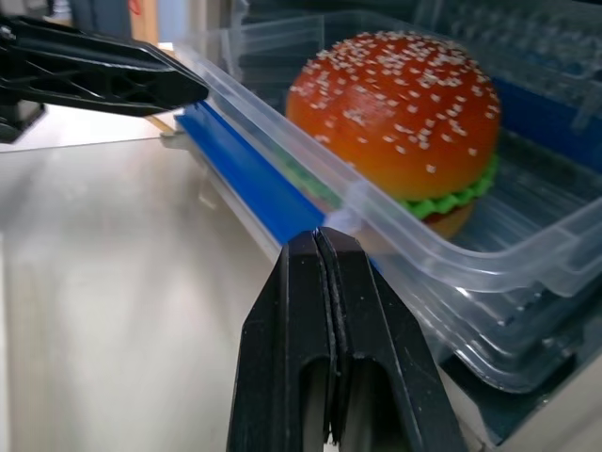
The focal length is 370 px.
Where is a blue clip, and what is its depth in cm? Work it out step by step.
Position in the image: (246, 178)
Edges: (232, 188), (262, 157)
Size in the image = sqrt((262 - 232)**2 + (188 - 157)**2) = 43 px
Physical size ~ 1.9 cm
Distance from the camera = focal length * physical size / size in the image = 370 * 1.9 / 43 = 16.3 cm
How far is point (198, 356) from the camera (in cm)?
17.6
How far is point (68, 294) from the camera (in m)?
0.194
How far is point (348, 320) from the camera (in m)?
0.062
